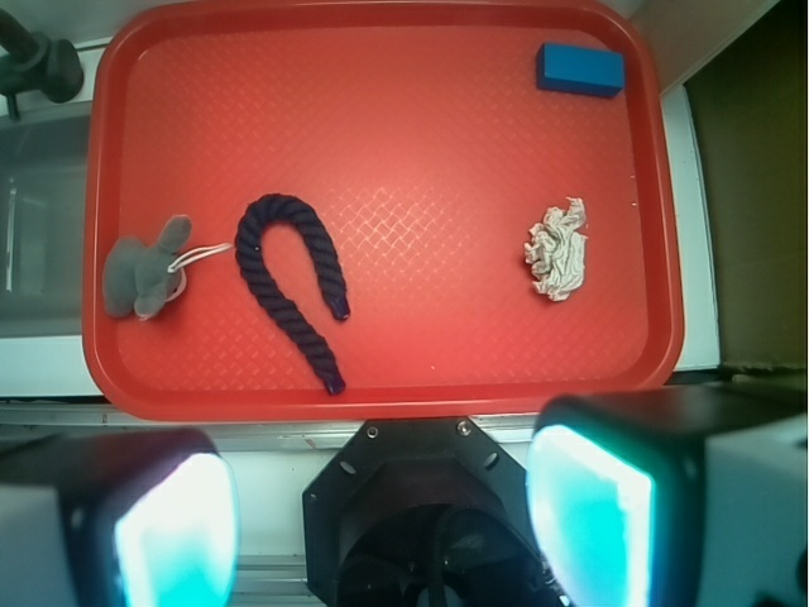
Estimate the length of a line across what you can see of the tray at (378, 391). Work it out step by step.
Real size ≈ 40.5 cm
Opposite edges: (87, 211), (673, 211)
Size in the image = 673 − 87 = 586 px
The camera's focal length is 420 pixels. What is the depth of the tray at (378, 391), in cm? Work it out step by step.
Depth = focal length × real size / size in the image = 420 × 40.5 / 586 = 29.0 cm
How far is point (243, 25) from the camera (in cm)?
29.2
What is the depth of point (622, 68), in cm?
28.6
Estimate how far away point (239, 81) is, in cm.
29.3
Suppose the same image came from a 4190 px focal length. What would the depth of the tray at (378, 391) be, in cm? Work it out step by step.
Depth = focal length × real size / size in the image = 4190 × 40.5 / 586 = 289.6 cm
